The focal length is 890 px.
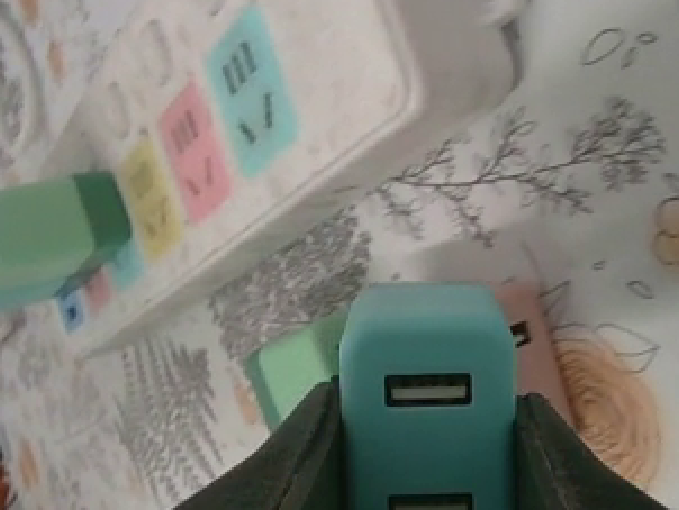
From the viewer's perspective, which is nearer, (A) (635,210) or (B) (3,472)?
(A) (635,210)

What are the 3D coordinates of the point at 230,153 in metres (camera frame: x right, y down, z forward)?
(-0.028, -0.026, 0.238)

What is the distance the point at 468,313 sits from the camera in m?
0.126

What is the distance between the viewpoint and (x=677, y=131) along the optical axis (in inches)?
6.17

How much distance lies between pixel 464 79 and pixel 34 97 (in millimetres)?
331

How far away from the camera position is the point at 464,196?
0.691 feet

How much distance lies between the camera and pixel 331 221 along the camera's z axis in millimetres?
263

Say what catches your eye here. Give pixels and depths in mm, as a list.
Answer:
- teal plug (430,436): 127 mm

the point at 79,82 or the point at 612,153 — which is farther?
the point at 79,82

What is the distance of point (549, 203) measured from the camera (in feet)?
0.617

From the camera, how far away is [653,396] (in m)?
0.175

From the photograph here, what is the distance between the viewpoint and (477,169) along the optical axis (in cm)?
20.4

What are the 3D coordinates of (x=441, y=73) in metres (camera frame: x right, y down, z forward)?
(0.020, -0.035, 0.173)

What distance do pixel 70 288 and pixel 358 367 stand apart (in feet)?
0.910

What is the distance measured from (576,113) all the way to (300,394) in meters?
0.114

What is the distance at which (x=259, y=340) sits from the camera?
1.060ft

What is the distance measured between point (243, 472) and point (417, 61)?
95 mm

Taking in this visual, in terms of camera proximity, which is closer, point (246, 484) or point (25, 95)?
point (246, 484)
